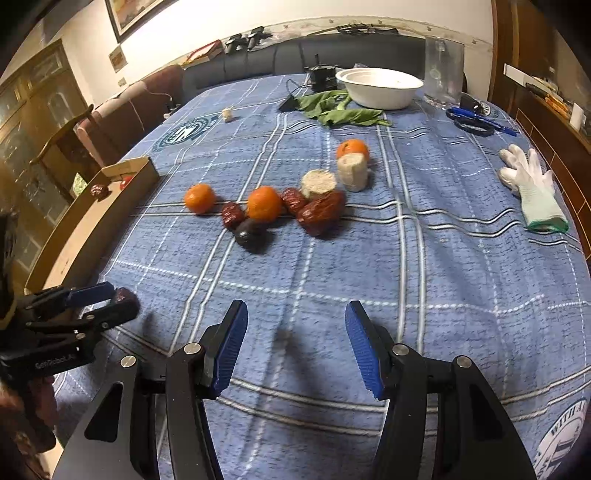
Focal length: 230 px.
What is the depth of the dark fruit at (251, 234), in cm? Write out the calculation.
Physical span ≈ 2.3 cm
Endpoints: (244, 248), (258, 221)
Span in pixels = √((258 - 244)² + (248 - 221)²) = 30 px
Distance = focal length · physical span / span in pixels = 230 · 2.3 / 30 = 17.6 cm
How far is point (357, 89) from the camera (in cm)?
27.6
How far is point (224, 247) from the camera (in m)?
0.187
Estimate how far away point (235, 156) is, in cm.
27.0
